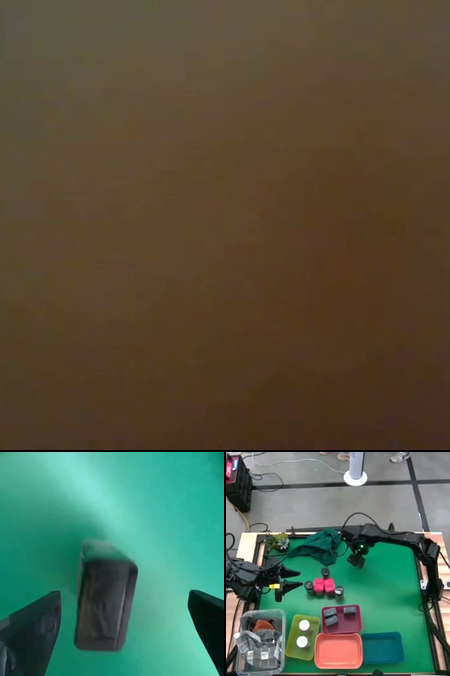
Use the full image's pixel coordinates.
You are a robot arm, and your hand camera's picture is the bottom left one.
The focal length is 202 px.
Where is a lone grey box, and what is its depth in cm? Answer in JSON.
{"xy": [104, 603], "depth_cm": 11.4}
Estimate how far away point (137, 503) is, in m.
0.187
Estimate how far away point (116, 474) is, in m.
0.178
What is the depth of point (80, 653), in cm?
21.5
